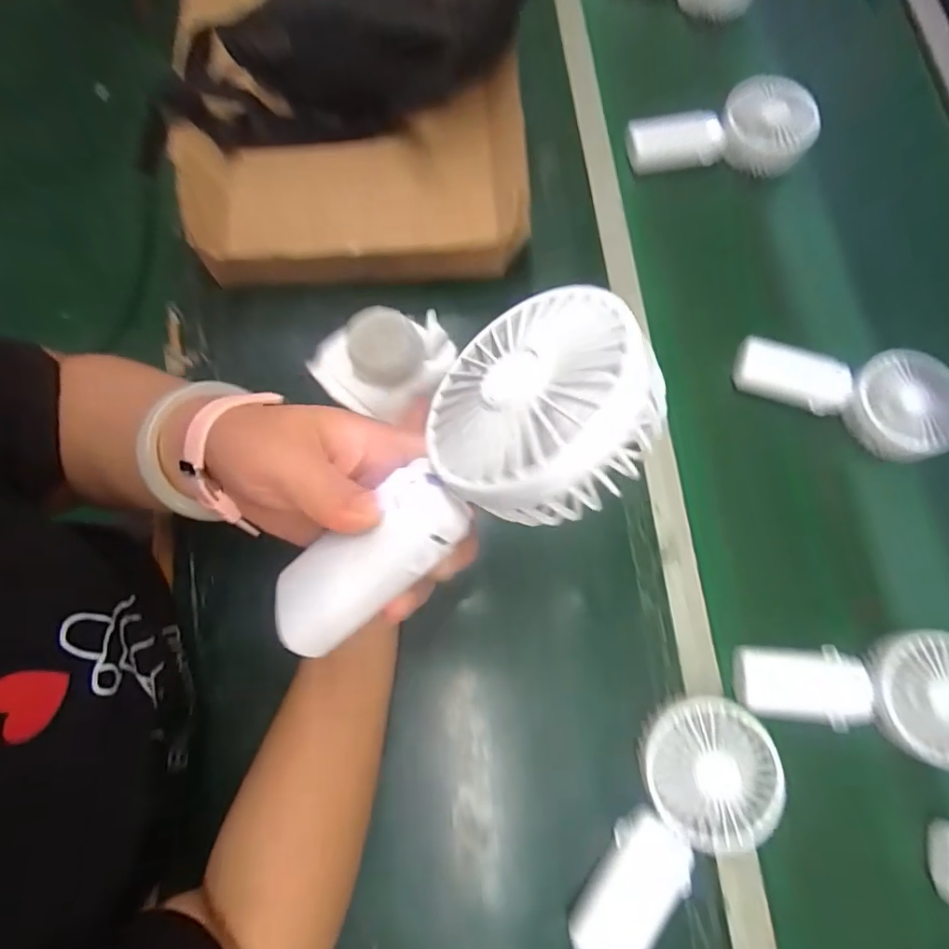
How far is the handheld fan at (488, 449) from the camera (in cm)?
20.2
